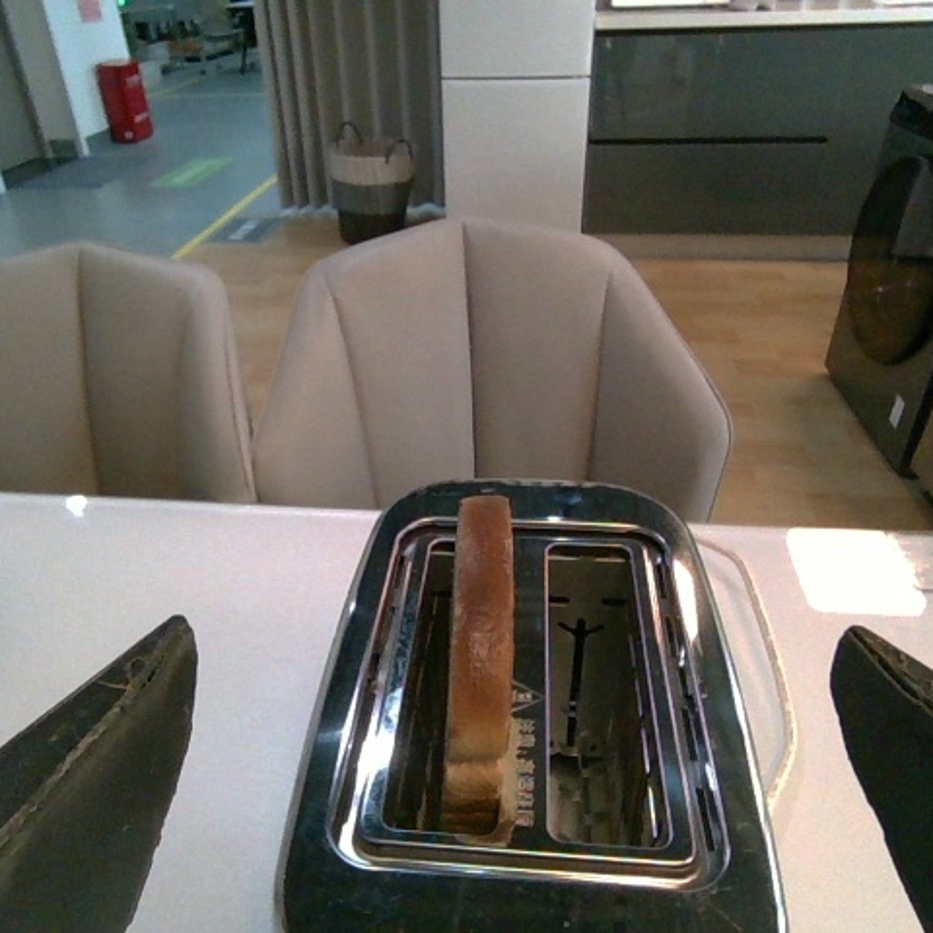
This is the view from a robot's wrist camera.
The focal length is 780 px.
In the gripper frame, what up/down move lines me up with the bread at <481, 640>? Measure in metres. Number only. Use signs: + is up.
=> -0.10
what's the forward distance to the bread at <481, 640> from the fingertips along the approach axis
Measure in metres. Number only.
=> 0.11
